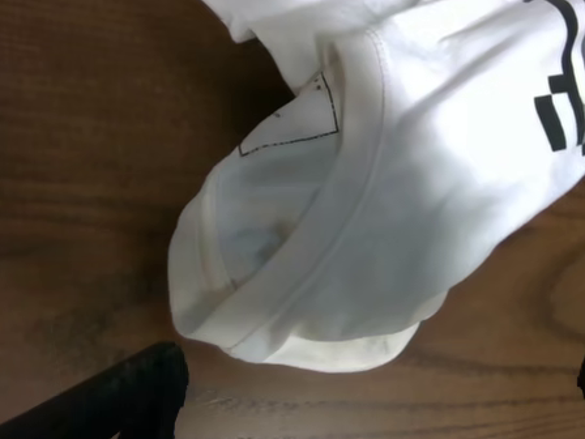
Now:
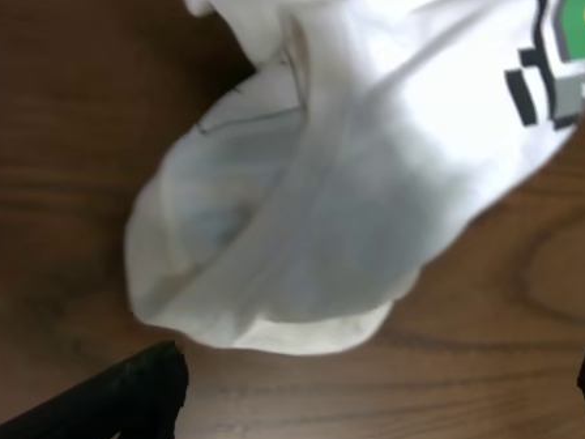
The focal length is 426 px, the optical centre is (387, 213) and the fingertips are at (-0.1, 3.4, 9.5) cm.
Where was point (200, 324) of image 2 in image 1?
[235, 339]
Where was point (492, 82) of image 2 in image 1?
[522, 108]
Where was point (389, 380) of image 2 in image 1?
[413, 400]
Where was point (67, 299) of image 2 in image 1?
[110, 311]
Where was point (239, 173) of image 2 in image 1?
[276, 193]
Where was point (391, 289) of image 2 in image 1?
[420, 309]
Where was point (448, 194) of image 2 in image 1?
[477, 217]
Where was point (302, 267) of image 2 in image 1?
[335, 285]
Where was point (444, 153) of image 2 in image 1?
[474, 177]
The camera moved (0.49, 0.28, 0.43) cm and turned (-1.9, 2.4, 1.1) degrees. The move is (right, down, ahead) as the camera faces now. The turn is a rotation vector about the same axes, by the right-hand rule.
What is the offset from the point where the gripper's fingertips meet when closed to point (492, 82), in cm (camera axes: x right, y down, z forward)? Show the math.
In image 1: (522, 108)
Lens distortion: small, but the point shifts too little to triangulate reliably
Depth ~ 17.5 cm
Right of the camera = (x - centre x) * depth / focal length = (492 - 387) * 17.5 / 426 = 4.3 cm
Down from the camera = (y - centre y) * depth / focal length = (82 - 213) * 17.5 / 426 = -5.4 cm
From the fingertips = (right, down, depth) - fingertips = (4.3, -5.4, 17.5) - (-0.1, 3.4, 9.5) = (4.4, -8.8, 8.0) cm
Would the fingertips close on that exact spot? no
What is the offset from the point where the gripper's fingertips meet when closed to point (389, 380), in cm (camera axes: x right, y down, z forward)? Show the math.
In image 1: (413, 400)
Lens distortion: small
Corrected for the turn = (413, 400) rotated by (1.9, -2.4, -1.1) degrees = (398, 383)
Shift in x = 398 - 389 = 9 px, too small to triangulate
Depth ~ 19.4 cm
Right of the camera = (x - centre x) * depth / focal length = (389 - 387) * 19.4 / 426 = 0.1 cm
Down from the camera = (y - centre y) * depth / focal length = (380 - 213) * 19.4 / 426 = 7.6 cm
From the fingertips = (right, down, depth) - fingertips = (0.1, 7.6, 19.4) - (-0.1, 3.4, 9.5) = (0.2, 4.2, 9.9) cm
Would the fingertips close on that exact spot? no
